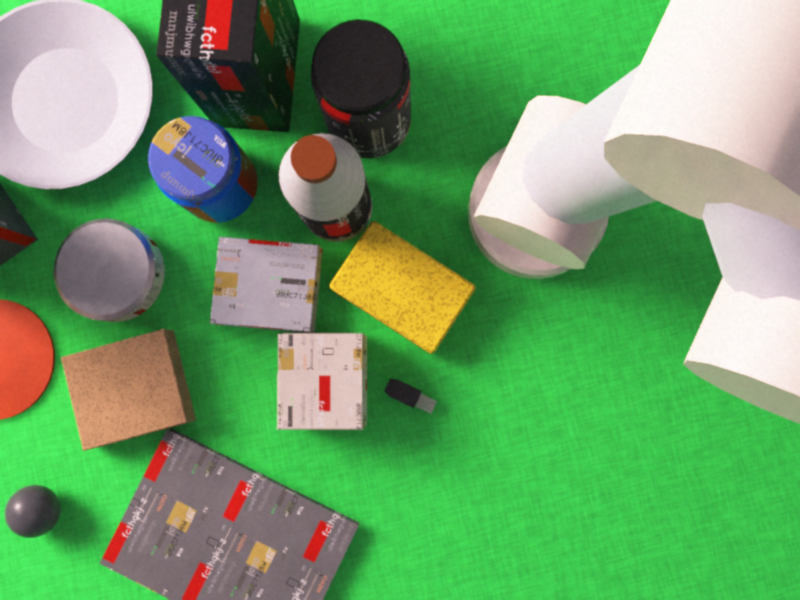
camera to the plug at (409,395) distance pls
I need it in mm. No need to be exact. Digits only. 707
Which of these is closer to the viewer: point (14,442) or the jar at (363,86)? jar at (363,86)
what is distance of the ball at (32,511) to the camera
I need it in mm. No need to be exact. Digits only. 678
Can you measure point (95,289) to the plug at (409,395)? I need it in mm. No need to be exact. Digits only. 274
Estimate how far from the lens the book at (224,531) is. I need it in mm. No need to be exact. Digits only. 701
